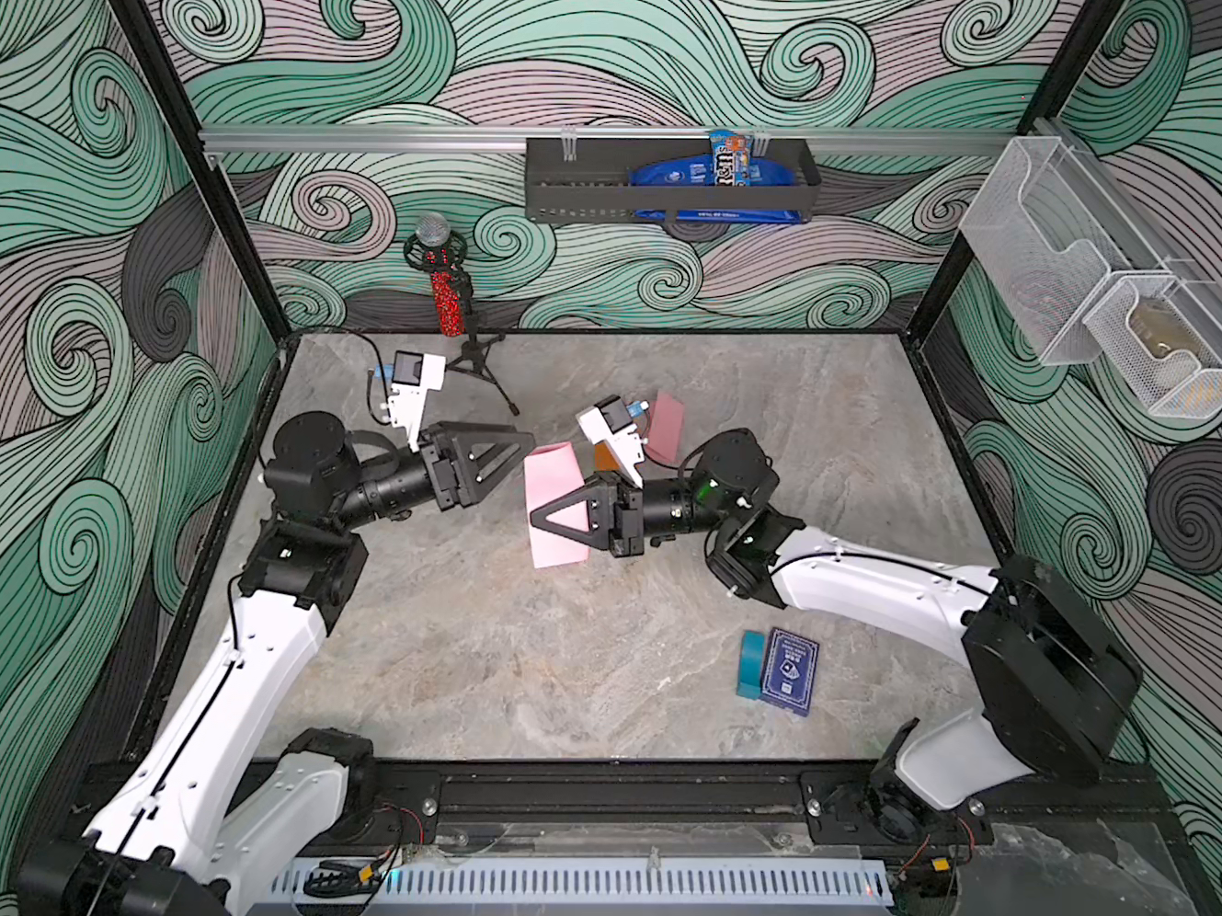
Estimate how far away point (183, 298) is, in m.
0.98
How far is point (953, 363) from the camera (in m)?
1.17
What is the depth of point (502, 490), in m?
0.60
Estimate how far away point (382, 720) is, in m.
0.81
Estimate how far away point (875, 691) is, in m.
0.83
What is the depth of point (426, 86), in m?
0.93
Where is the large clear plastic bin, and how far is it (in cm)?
(1045, 241), 80.1 cm
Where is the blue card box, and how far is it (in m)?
(793, 659), 0.839 m
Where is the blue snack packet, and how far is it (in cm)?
(731, 164), 91.7 cm
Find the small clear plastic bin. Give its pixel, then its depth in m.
(1165, 347), 0.671 m
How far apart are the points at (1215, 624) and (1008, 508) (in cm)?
32.5
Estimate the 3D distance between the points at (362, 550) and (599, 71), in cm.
70.0
